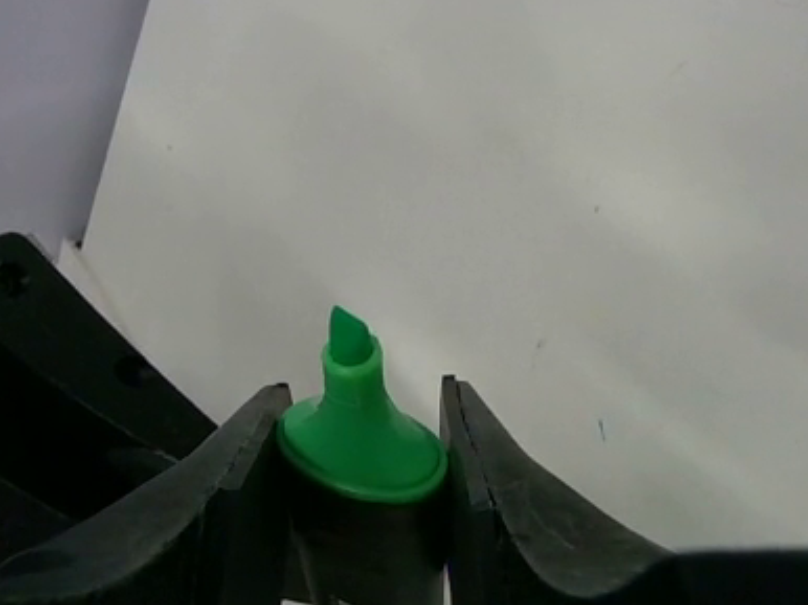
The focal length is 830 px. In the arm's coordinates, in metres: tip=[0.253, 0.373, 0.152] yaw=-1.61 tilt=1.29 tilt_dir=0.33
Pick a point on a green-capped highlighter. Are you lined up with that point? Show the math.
Green-capped highlighter: pixel (367, 482)
Spot straight below the gripper: (728, 429)
Offset right in the image: about 0.040 m, after correcting for the viewing angle (in raw pixels, the point is left of the landing spot)
Offset up in the image: about -0.014 m
Image right, in the arm's axes = (cos(yaw), sin(yaw)) = (cos(-1.61), sin(-1.61)) = (-0.039, -0.999)
Image up, in the arm's axes = (-sin(yaw), cos(yaw)) = (0.999, -0.039)
Move = offset right * image right + offset up * image up = 0.040 * (-0.039, -0.999) + (-0.014) * (0.999, -0.039) = (-0.016, -0.039) m
Target = tip + move = (0.253, 0.373) + (-0.016, -0.039) = (0.237, 0.334) m
Distance to move = sqrt((-0.016)^2 + (-0.039)^2) = 0.042 m
Lined up (within 0.02 m)? 0.042 >= 0.02, so no
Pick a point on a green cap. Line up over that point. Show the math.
Green cap: pixel (348, 436)
Spot straight below the gripper: (728, 429)
Offset right in the image: about 0.025 m, after correcting for the viewing angle (in raw pixels, the point is left of the landing spot)
Offset up in the image: about -0.008 m
Image right, in the arm's axes = (cos(yaw), sin(yaw)) = (cos(-1.61), sin(-1.61)) = (-0.039, -0.999)
Image up, in the arm's axes = (-sin(yaw), cos(yaw)) = (0.999, -0.039)
Move = offset right * image right + offset up * image up = 0.025 * (-0.039, -0.999) + (-0.008) * (0.999, -0.039) = (-0.009, -0.025) m
Target = tip + move = (0.253, 0.373) + (-0.009, -0.025) = (0.244, 0.348) m
Distance to move = sqrt((-0.009)^2 + (-0.025)^2) = 0.027 m
Lined up before the move (within 0.02 m)? 0.027 >= 0.02, so no
